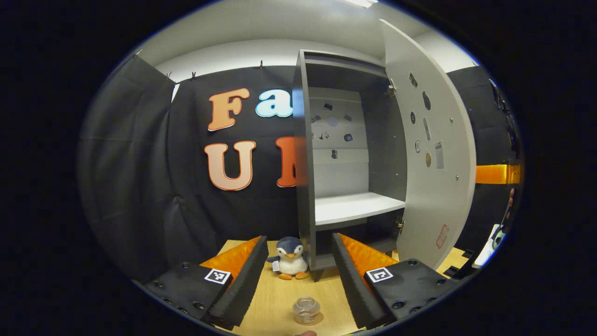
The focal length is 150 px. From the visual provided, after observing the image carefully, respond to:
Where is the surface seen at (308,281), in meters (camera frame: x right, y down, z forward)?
(0.044, 0.509, 0.438)

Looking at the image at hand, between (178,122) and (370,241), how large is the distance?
52.00 inches

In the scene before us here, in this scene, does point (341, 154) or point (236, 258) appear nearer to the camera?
point (236, 258)

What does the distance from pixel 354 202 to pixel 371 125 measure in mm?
429

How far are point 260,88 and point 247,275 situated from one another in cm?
104.8

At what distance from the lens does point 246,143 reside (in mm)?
787

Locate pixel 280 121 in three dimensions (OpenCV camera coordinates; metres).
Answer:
(-0.103, -0.326, 0.830)

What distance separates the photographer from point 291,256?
441 mm

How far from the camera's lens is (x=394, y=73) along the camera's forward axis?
359 millimetres

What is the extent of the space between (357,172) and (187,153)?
100.8cm

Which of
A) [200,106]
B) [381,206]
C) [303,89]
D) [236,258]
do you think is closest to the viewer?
[236,258]

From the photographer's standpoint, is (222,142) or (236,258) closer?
(236,258)

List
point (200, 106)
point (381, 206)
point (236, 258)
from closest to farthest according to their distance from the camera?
1. point (236, 258)
2. point (381, 206)
3. point (200, 106)

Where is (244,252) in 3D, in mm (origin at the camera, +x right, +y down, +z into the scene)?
(-46, 81, 105)

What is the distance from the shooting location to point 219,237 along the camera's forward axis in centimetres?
82.2

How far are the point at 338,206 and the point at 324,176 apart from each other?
207 mm

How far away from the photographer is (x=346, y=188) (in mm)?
688

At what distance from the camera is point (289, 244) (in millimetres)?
457

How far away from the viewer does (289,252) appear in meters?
0.443

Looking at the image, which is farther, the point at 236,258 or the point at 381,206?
the point at 381,206

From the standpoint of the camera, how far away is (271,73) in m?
0.839

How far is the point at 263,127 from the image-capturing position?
0.813 m

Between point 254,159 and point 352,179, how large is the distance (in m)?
0.527
